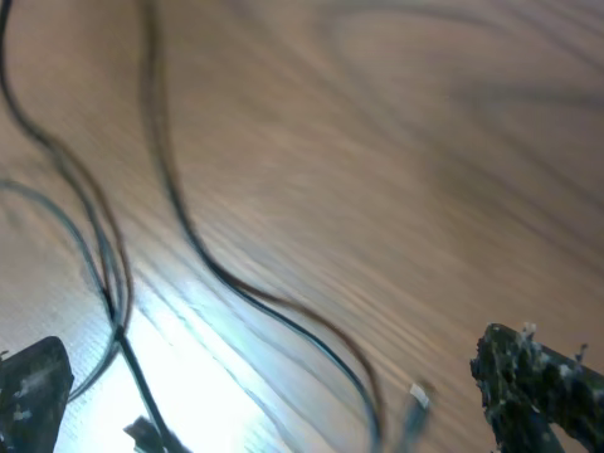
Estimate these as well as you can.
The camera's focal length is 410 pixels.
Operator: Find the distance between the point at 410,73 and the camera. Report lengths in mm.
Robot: 258 mm from the camera.
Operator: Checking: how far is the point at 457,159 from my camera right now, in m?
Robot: Close to 0.253 m.
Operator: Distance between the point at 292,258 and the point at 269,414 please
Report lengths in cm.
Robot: I get 10.2 cm.
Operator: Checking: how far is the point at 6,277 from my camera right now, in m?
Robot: Maybe 0.293 m.
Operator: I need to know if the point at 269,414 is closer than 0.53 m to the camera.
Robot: Yep.
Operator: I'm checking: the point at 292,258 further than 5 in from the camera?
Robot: Yep.
